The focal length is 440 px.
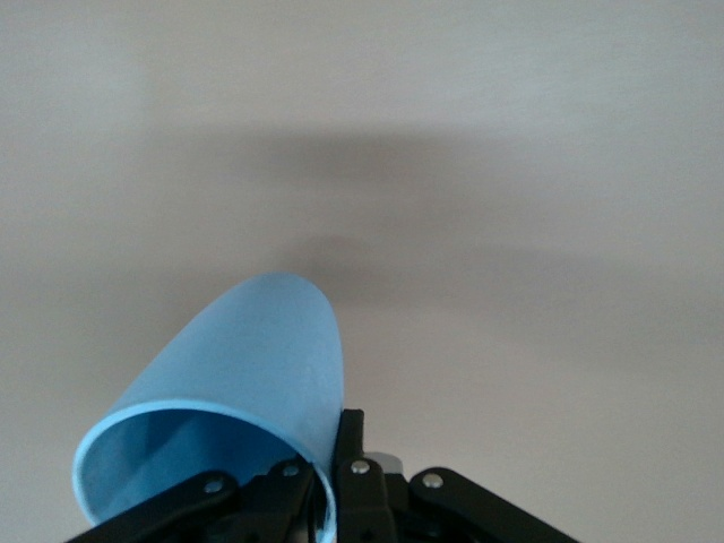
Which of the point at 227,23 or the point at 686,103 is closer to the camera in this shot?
the point at 686,103

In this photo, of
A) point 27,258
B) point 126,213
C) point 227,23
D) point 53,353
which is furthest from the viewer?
point 53,353

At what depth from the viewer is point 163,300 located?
14.46 inches

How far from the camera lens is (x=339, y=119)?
298 mm

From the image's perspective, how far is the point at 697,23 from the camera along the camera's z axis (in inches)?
9.82

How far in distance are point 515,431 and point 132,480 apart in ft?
0.975

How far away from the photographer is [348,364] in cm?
35.9

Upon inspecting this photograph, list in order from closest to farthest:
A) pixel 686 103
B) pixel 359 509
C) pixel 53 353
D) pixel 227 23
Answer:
pixel 359 509
pixel 686 103
pixel 227 23
pixel 53 353

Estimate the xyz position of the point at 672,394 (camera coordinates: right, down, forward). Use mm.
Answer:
(230, 91, 324)

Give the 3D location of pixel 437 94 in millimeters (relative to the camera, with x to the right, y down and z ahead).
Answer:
(47, -116, 283)

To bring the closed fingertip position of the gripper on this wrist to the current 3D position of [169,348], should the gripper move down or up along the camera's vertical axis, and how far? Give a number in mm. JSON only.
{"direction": "up", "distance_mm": 36}

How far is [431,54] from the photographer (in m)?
0.276

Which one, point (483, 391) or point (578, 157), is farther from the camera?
point (483, 391)

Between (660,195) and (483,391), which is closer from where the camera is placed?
(660,195)

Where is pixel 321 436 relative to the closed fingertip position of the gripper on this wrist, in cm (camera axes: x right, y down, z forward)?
(-0.2, -1.3, -3.8)

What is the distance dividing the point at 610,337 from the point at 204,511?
30.6 cm

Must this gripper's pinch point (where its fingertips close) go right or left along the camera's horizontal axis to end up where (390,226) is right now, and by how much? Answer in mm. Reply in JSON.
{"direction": "right", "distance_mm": 30}

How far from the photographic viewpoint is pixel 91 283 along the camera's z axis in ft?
1.226

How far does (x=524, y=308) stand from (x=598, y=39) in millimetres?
178

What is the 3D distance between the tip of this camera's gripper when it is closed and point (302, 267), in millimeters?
189

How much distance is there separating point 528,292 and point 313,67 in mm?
216

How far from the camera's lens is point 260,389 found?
12.0 centimetres

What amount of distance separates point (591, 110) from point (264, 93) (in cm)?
21.4

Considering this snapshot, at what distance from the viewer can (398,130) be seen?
0.966 feet

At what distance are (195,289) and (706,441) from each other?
418mm

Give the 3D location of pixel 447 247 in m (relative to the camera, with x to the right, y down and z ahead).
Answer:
(0.059, -0.019, 0.315)

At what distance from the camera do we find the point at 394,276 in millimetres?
328
